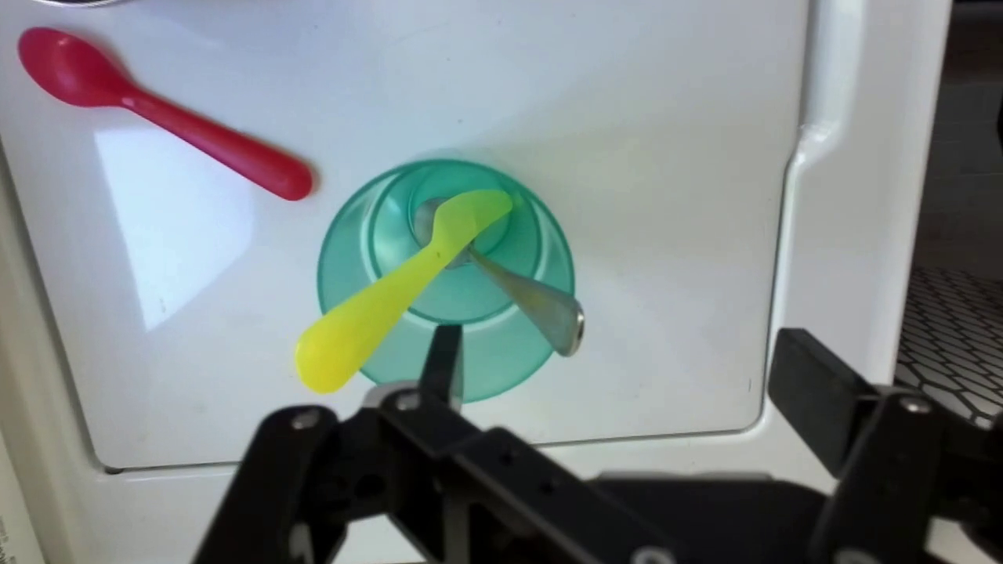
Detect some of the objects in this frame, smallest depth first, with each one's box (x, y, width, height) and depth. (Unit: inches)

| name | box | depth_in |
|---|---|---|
| yellow spoon | [295, 190, 217, 203] | 7.2 |
| metal spoon | [414, 198, 171, 158] | 7.5 |
| red spoon | [18, 27, 295, 174] | 11.3 |

